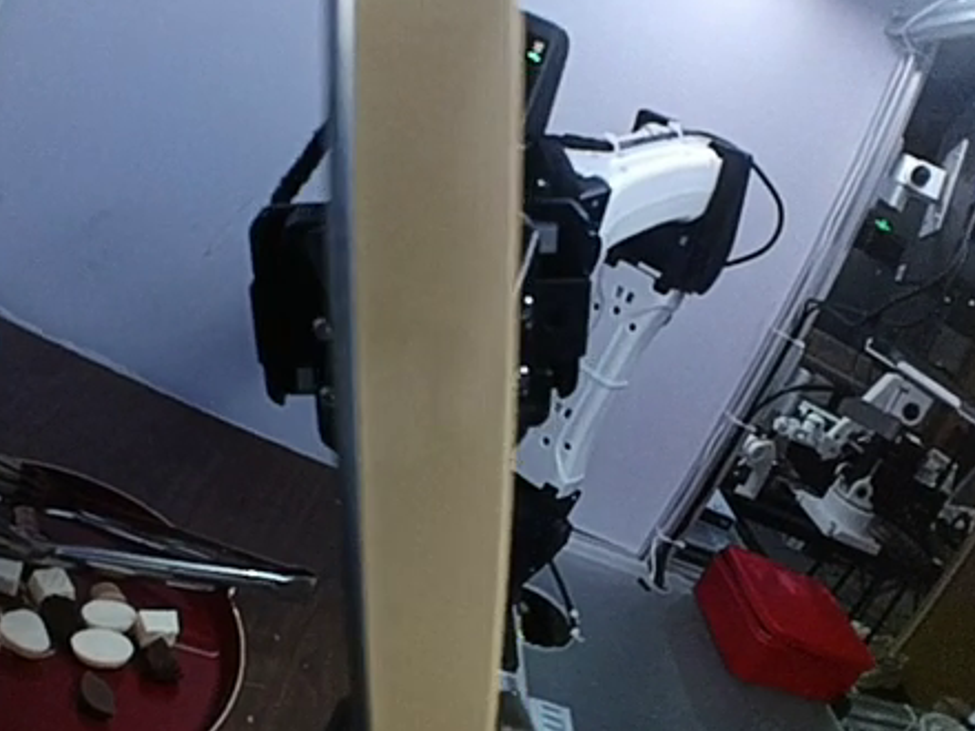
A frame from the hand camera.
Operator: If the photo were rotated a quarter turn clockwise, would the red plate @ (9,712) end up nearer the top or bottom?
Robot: top
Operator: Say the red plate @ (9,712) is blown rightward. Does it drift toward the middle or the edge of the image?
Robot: the middle
